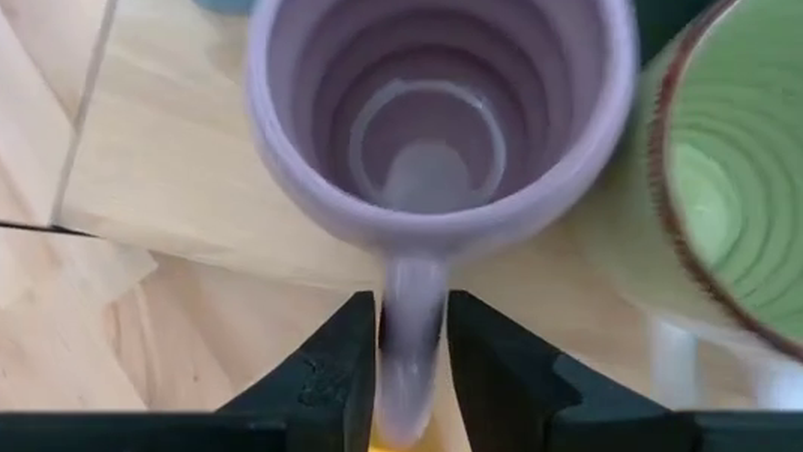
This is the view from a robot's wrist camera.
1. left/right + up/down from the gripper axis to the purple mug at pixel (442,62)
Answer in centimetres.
The gripper should go 0.9 centimetres to the right and 5.1 centimetres up.
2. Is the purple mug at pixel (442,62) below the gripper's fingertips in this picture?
No.
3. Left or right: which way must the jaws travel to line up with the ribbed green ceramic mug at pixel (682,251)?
Going by the photo, right.
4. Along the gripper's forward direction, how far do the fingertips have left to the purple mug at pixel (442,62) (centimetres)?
Approx. 4.9 centimetres.
